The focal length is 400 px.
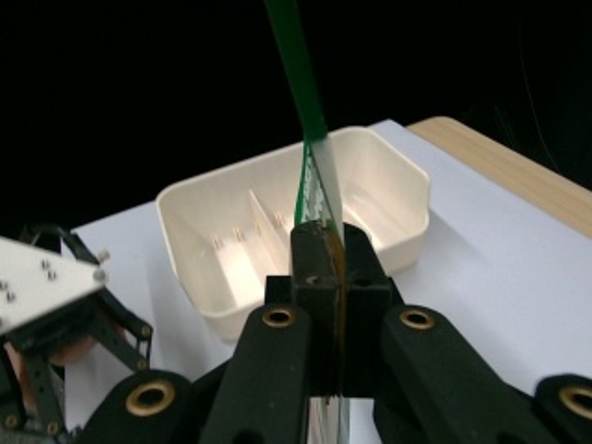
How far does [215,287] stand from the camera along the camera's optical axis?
404 millimetres

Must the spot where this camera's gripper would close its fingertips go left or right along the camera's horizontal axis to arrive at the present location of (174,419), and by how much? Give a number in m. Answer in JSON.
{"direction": "left", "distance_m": 0.021}

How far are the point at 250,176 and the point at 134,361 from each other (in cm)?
22.1

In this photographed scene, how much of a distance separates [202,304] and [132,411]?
320mm

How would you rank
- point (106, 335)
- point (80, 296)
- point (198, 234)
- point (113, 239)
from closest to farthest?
point (80, 296) < point (106, 335) < point (198, 234) < point (113, 239)

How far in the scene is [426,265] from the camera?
1.317ft

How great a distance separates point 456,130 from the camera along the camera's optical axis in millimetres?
627

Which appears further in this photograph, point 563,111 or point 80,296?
point 563,111

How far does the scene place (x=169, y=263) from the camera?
1.464ft

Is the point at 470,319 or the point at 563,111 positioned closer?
the point at 470,319

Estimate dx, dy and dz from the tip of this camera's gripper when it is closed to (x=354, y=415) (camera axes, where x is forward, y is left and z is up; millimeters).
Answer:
(187, -38, -137)

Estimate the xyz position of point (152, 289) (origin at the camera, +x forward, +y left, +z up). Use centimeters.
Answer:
(41.8, 15.1, -7.1)

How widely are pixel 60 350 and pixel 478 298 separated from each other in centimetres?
33.6

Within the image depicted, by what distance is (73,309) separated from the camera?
0.259 meters

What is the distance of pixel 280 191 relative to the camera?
1.478 ft

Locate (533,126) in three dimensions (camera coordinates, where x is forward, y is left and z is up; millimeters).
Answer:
(1350, -788, 317)

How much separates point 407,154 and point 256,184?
0.238 meters

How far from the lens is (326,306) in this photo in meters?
0.076

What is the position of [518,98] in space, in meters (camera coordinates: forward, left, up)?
(1.357, -0.744, 0.412)

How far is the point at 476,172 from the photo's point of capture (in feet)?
1.656

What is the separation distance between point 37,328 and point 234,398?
250 millimetres

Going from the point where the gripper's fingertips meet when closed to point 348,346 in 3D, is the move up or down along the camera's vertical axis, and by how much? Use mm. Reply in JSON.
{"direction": "down", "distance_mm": 18}

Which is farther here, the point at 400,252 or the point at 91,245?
the point at 91,245

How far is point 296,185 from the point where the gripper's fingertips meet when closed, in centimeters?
34.5

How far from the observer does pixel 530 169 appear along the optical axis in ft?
1.741

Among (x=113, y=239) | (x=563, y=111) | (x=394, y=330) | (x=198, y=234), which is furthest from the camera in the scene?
(x=563, y=111)

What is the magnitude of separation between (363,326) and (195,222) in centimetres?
37.0
